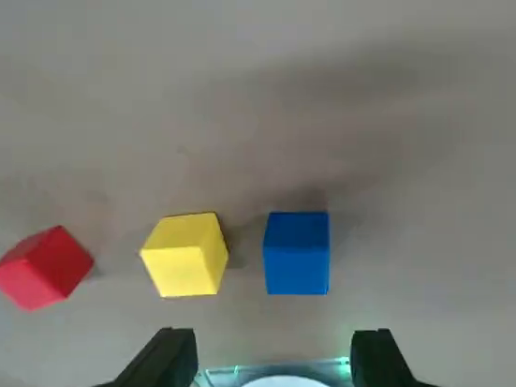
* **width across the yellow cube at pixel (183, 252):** 7.1 centimeters
